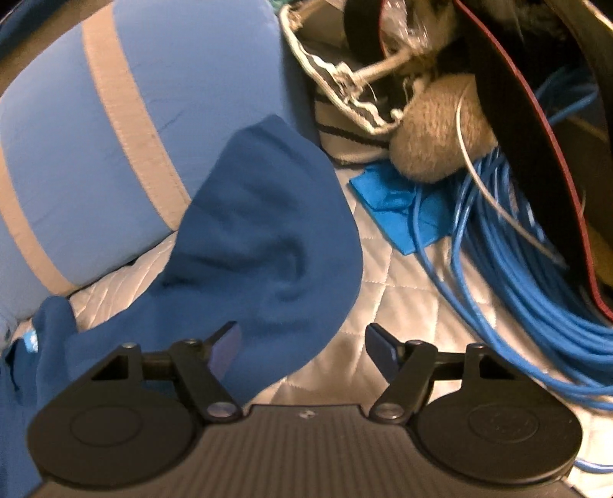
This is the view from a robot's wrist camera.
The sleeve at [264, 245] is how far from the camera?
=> 19.0 cm
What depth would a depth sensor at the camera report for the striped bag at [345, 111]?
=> 24.0 cm
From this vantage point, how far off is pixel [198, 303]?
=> 20.3 cm
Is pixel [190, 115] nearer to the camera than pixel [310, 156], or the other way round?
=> pixel [310, 156]
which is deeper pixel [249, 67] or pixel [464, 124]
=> pixel [249, 67]
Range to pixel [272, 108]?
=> 26.6 cm
